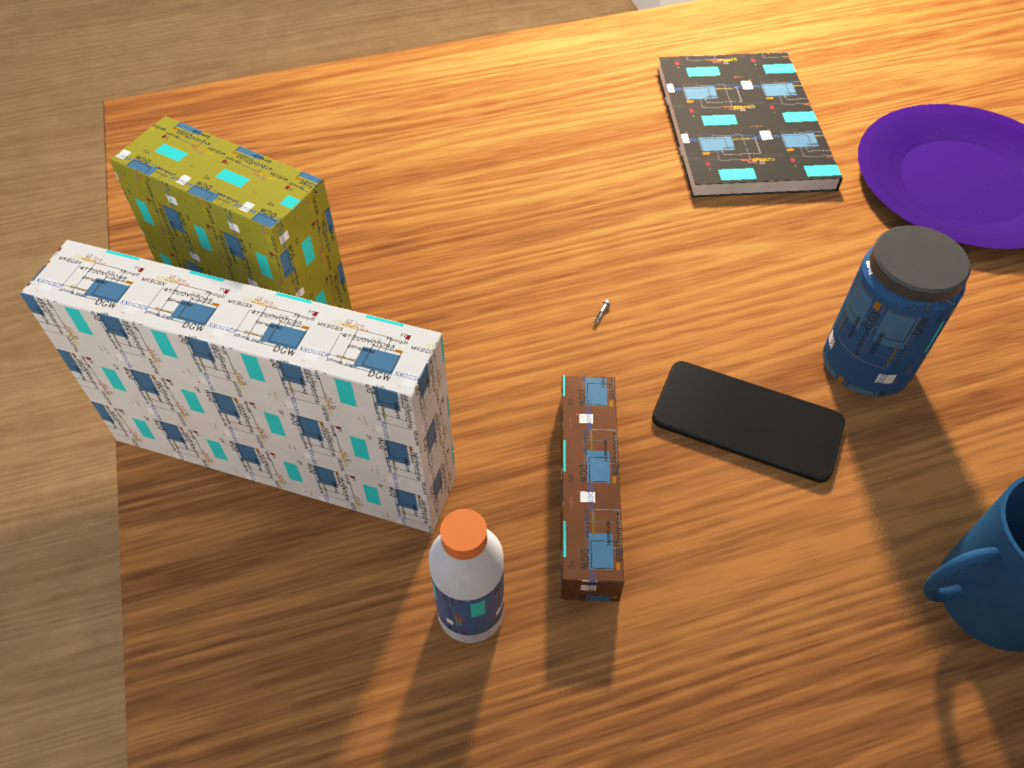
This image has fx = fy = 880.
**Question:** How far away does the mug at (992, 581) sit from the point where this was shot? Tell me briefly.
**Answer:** Looks like 0.610 meters.

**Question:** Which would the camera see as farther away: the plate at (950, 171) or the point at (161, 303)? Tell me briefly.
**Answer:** The farther one is the plate at (950, 171).

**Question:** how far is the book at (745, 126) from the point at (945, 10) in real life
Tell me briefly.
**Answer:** roughly 0.413 meters

